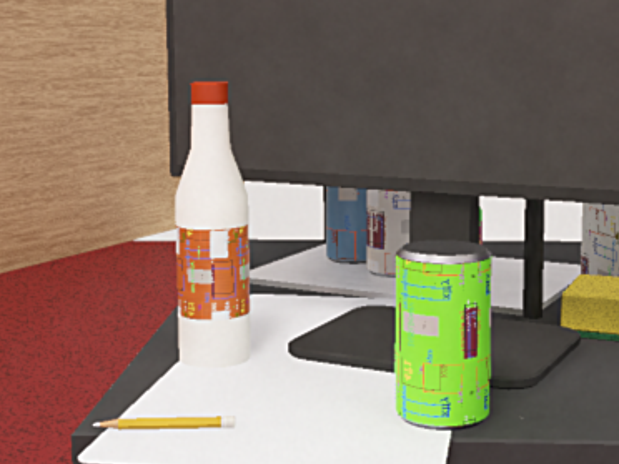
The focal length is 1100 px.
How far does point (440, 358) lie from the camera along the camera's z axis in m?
0.743

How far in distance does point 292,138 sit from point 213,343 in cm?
20.4

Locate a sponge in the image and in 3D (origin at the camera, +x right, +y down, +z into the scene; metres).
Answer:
[601, 306], at (0.259, 0.066, 0.972)

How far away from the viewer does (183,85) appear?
1.032m

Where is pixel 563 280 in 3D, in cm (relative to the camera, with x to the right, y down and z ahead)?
(27.5, 5.2, 118.9)

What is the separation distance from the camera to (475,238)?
0.943m

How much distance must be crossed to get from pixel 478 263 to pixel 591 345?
27.3cm

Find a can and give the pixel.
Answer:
(443,335)

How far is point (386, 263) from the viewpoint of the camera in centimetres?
120.5

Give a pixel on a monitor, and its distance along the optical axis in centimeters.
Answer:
[488, 10], 88.1 centimeters

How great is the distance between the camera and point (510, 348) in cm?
91.6

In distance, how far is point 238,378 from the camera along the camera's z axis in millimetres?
877

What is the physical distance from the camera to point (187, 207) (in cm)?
88.7

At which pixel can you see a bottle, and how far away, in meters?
(212, 240), 0.886 meters

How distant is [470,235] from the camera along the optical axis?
3.056 feet

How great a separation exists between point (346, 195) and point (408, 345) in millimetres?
527

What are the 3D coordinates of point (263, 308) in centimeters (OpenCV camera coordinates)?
(-4.6, 7.6, 110.0)
